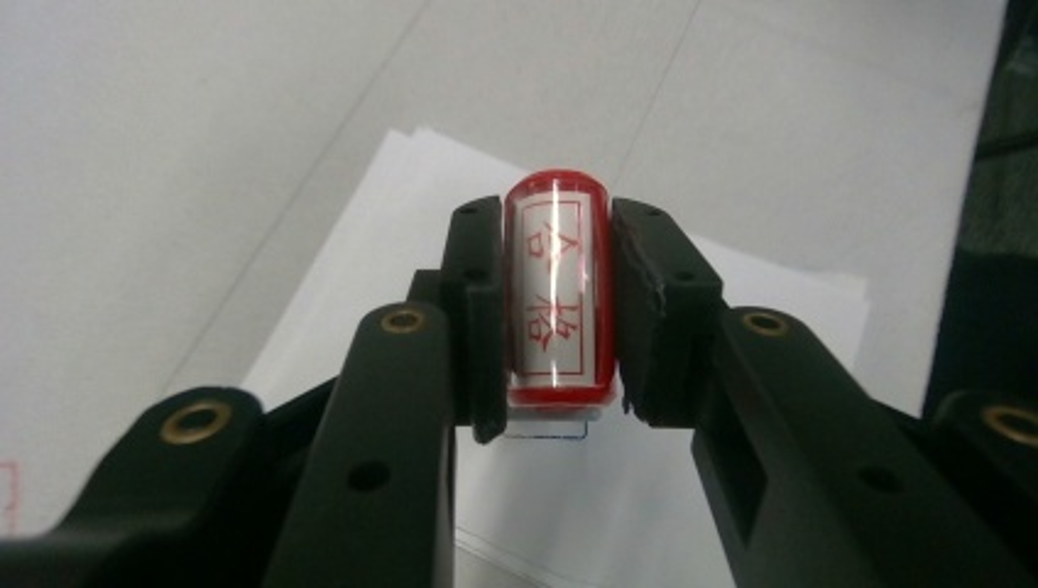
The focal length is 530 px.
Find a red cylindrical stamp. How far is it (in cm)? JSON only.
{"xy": [556, 204], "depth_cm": 10.8}
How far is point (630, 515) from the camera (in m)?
0.141
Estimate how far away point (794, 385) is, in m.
0.066
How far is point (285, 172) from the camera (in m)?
0.174
